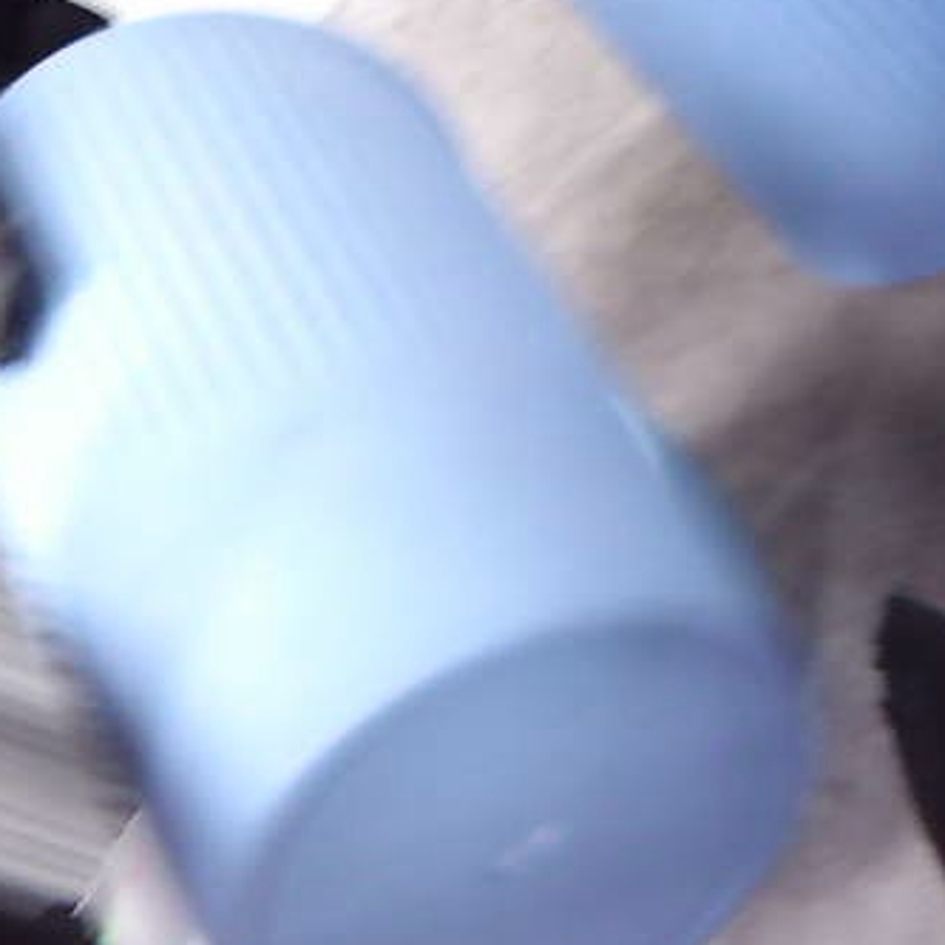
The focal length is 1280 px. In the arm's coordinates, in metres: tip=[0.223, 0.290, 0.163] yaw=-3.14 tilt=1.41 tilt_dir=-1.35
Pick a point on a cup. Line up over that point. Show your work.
Cup: at (367, 574)
Where the gripper would land: (462, 665)
Offset right in the image ≈ -0.003 m
Offset up in the image ≈ 0.009 m
Image right, in the arm's axes = (cos(yaw), sin(yaw)) = (cos(-3.14), sin(-3.14)) = (-1.000, -0.002)
Image up, in the arm's axes = (-sin(yaw), cos(yaw)) = (0.002, -1.000)
Move = offset right · image right + offset up · image up = -0.003 · (-1.000, -0.002) + 0.009 · (0.002, -1.000) = (0.003, -0.009) m
Target = tip + move = (0.223, 0.290) + (0.003, -0.009) = (0.226, 0.281) m
Length of the move = √(0.003² + (-0.009)²) = 0.009 m
Lined up to begin with (within 0.02 m)? 0.009 < 0.02, so yes
